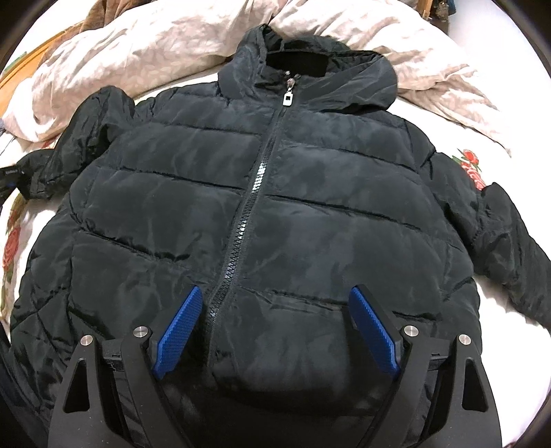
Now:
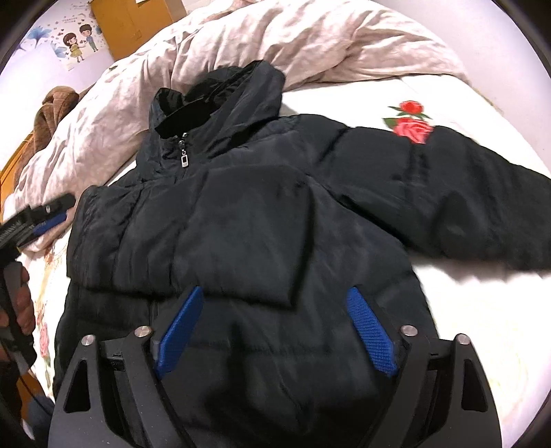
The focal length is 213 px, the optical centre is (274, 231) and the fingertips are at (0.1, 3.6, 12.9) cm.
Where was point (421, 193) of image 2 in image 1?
[488, 226]
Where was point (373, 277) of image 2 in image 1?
[458, 272]
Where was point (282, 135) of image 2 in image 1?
[390, 127]
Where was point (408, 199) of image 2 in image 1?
[481, 226]
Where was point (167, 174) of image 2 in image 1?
[263, 103]
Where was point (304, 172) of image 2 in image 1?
[413, 169]
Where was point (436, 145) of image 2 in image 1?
[494, 196]
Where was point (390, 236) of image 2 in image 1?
[464, 247]
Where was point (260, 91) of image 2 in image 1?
[380, 80]
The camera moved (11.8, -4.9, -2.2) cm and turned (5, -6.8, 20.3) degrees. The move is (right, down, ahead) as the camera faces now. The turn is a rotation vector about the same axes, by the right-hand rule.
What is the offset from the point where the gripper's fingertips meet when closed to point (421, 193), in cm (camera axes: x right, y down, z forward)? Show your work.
Same point in image 1: (488, 226)
Lens distortion: too large to triangulate
Depth by eye ≈ 14.0 cm
Right of the camera ≈ 11.9 cm
Down from the camera ≈ -3.1 cm
From the fingertips = (right, down, depth) - fingertips = (11.9, -3.1, 14.0) - (0.1, 3.6, 12.9) = (11.8, -6.7, 1.1) cm
Would the fingertips close on that exact spot? no
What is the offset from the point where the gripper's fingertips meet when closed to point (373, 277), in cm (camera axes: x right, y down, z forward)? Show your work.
Same point in image 1: (458, 272)
Lens distortion: too large to triangulate
Depth by eye ≈ 13.8 cm
Right of the camera ≈ 7.1 cm
Down from the camera ≈ 3.3 cm
From the fingertips = (right, down, depth) - fingertips = (7.1, 3.3, 13.8) - (0.1, 3.6, 12.9) = (7.0, -0.3, 0.9) cm
Would the fingertips close on that exact spot? no
